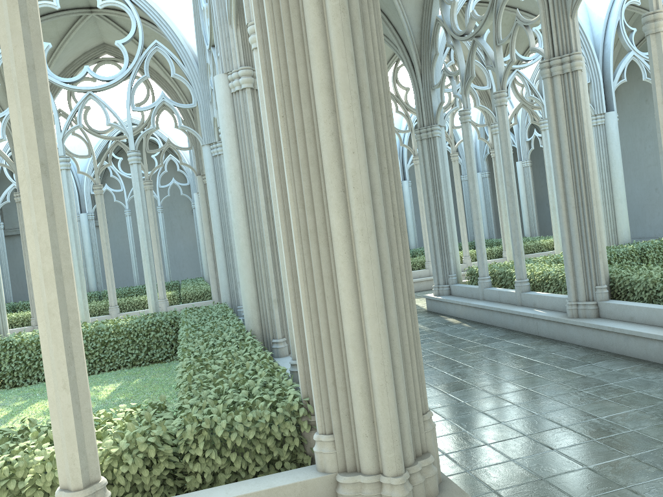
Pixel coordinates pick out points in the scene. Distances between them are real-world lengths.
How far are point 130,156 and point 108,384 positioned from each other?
177 inches

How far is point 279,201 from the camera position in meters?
3.74

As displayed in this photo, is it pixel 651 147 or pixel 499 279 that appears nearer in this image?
pixel 499 279

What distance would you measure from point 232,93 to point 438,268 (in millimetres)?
7100

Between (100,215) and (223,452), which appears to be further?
(100,215)

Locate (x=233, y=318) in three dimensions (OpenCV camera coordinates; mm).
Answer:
(-1492, 1068, 8731)

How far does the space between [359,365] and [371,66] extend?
1.74 metres

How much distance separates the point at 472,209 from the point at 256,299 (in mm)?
5692

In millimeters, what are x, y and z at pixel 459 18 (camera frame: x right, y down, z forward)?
(3609, -6496, 16205)

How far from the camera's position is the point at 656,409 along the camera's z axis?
5.27 meters

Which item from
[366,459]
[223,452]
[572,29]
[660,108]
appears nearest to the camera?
[366,459]

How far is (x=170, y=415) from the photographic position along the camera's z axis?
3901 mm

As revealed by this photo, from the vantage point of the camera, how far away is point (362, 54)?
128 inches

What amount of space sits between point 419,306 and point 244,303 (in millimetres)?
7624

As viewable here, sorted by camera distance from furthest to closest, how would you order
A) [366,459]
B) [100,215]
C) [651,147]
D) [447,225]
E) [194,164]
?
[651,147], [194,164], [100,215], [447,225], [366,459]

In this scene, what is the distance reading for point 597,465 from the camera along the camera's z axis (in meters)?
4.30

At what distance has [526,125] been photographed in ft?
76.5

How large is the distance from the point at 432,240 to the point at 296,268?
9.30 metres

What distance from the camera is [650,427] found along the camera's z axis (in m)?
4.89

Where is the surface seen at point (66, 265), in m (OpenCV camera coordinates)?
(-1.40, 0.09, 3.03)

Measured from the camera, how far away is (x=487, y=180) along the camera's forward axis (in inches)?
1051

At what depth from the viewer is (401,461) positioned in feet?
10.5
